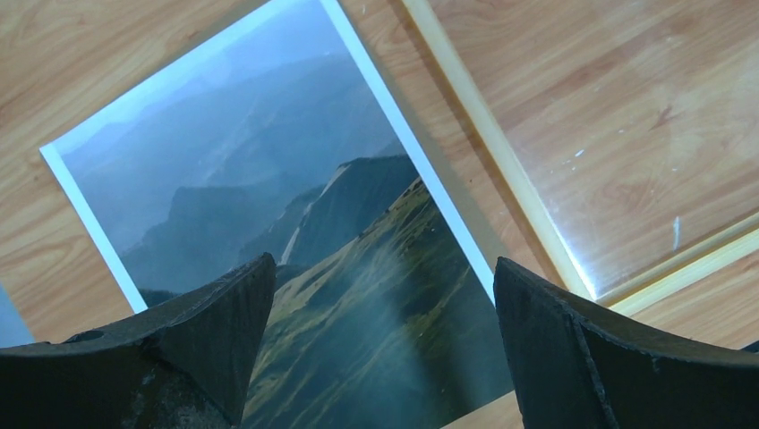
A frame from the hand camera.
Horizontal alignment with the pane seen at (618, 80) requires moving which way, left or right?
[A] left
[B] right

B

How far forward must the end effector still travel before its fingertips come level with the pane seen at (618, 80)?
[A] 38.8 cm
[B] 20.8 cm

B

